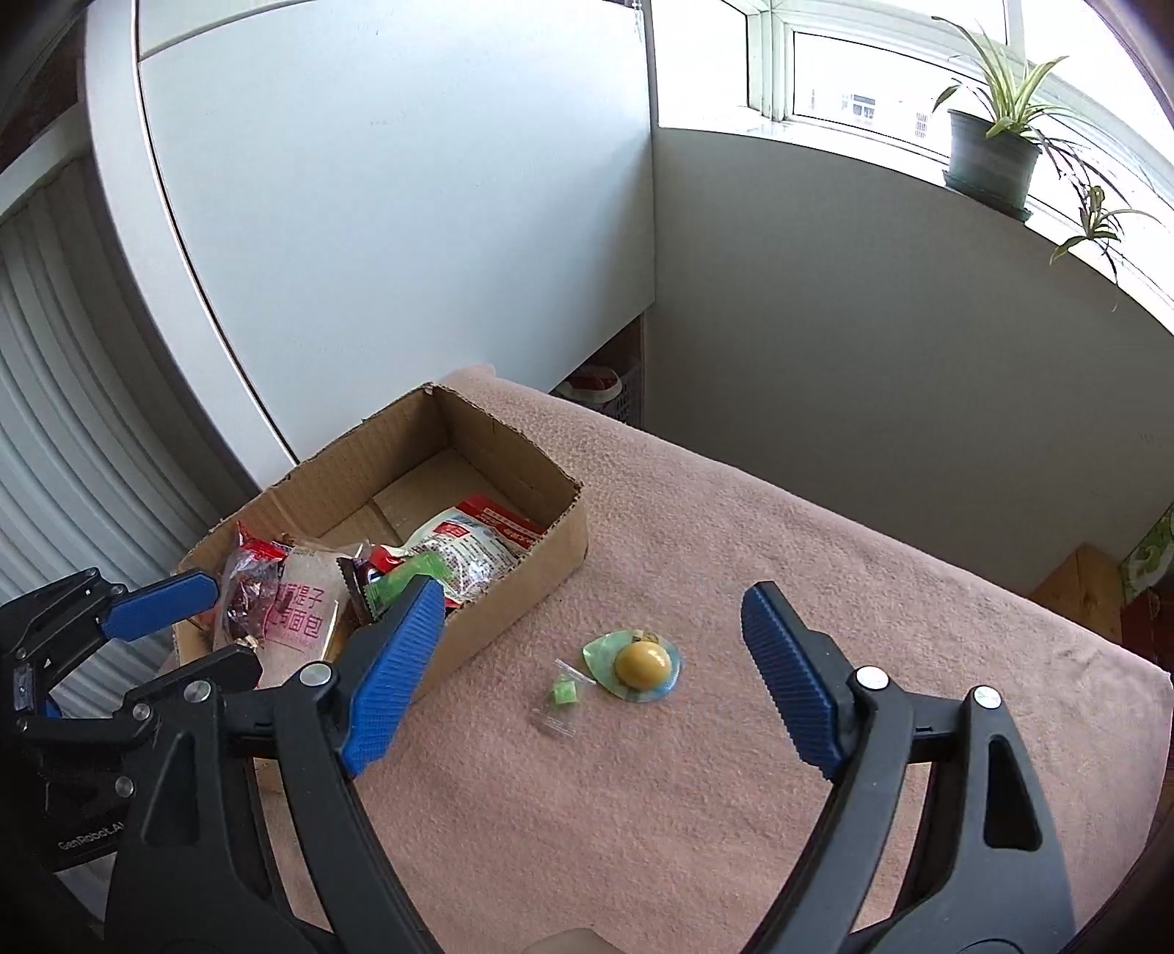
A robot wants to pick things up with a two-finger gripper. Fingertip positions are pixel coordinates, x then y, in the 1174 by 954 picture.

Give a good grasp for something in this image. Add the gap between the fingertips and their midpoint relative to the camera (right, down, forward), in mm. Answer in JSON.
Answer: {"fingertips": [[594, 659], [690, 667]], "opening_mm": 52, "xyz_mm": [29, 108, 225]}

